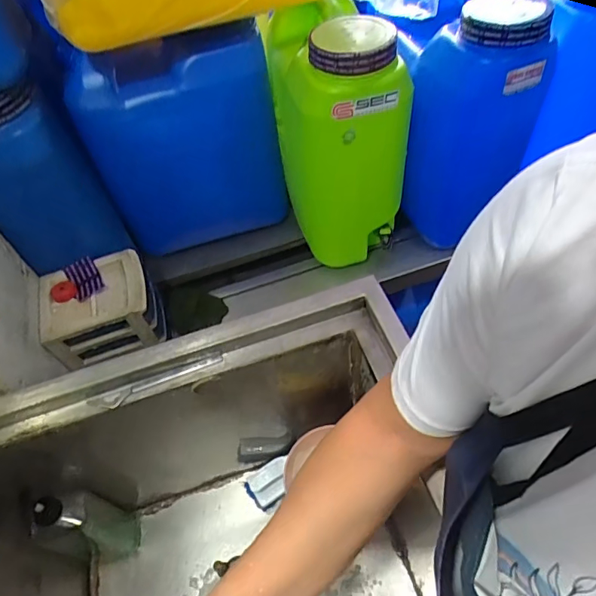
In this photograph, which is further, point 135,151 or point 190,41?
point 135,151

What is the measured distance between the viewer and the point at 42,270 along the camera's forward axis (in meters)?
0.809

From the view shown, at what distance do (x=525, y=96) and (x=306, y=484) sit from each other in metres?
0.645

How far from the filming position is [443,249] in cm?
96.5

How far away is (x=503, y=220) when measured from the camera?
0.248 metres

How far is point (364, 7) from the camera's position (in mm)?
769

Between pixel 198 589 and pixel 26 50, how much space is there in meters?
0.868

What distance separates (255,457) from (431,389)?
66.5 centimetres

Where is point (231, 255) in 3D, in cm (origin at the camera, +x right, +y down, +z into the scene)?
(-14.8, -9.4, 104.1)

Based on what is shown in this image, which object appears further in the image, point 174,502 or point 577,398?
point 174,502

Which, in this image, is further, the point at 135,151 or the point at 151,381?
the point at 135,151

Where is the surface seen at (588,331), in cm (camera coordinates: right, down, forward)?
(13.0, 1.5, 20.7)

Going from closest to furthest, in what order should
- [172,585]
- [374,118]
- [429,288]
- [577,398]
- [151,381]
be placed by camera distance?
[577,398] < [151,381] < [374,118] < [172,585] < [429,288]

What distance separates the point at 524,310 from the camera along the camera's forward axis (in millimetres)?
230

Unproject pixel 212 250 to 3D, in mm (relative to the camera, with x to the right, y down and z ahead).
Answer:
(-190, -106, 1043)

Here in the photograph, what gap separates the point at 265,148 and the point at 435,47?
1.158 feet

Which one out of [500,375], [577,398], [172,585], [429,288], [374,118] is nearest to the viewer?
[577,398]

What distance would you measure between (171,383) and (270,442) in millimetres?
377

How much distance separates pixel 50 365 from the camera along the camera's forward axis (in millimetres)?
738

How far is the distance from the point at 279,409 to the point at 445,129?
2.079 ft

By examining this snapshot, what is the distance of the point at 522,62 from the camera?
25.36 inches

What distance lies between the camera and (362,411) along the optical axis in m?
0.400

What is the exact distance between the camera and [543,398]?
228mm
